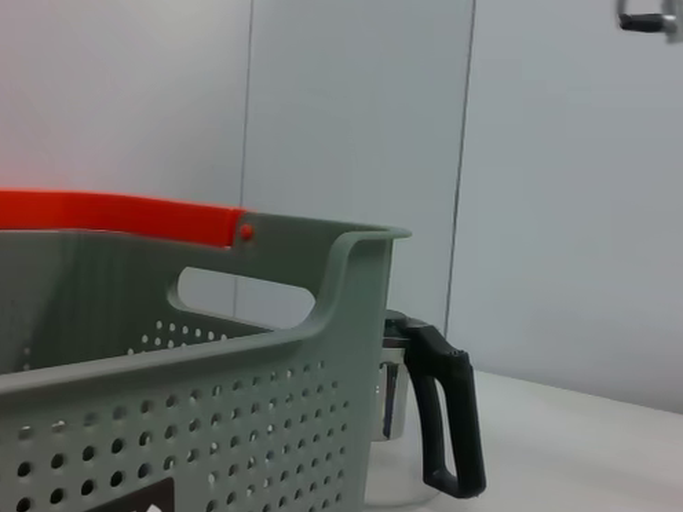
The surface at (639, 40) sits 86.1 centimeters from the camera.
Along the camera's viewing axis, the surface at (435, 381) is 56.0 centimeters out.
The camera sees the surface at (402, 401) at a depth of 57.9 centimeters.
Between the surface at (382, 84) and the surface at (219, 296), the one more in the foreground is the surface at (219, 296).
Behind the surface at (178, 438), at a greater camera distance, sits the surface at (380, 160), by 55.2 centimeters.
